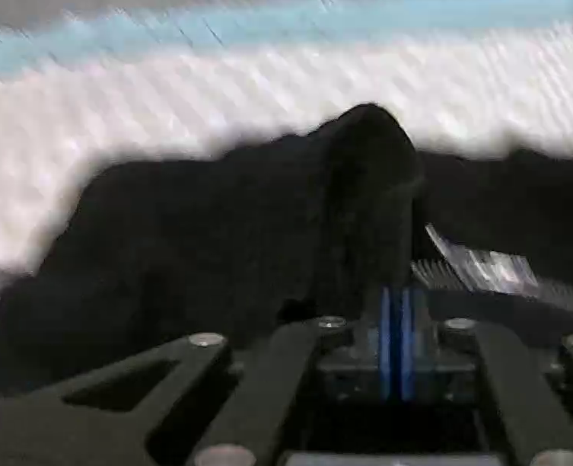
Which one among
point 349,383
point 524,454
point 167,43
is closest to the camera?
point 524,454

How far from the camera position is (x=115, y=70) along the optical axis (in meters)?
0.548

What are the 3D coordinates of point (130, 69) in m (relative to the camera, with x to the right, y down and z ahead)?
(-0.160, -0.157, 0.539)

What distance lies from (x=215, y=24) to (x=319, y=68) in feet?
0.580

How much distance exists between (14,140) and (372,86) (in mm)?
344

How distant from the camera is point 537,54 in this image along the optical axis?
0.368m

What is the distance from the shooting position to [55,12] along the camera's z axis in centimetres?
73.9

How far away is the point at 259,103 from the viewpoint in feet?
1.404

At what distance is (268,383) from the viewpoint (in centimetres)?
8.0

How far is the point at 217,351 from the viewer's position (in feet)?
0.297

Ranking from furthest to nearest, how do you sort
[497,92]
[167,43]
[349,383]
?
[167,43], [497,92], [349,383]

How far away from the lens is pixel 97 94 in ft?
1.700

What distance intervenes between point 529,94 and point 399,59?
121mm

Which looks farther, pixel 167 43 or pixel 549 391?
pixel 167 43

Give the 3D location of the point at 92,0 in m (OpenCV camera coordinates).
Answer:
(-0.281, -0.309, 0.712)

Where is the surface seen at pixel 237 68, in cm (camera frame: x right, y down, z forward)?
(-4.6, -14.3, 48.5)

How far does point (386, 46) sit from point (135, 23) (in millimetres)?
341

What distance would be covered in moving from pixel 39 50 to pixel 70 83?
0.172m

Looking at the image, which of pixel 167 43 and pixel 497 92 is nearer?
pixel 497 92

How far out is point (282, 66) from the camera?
1.530 ft

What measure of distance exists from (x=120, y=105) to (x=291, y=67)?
157 mm

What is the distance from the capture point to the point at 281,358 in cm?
8.9
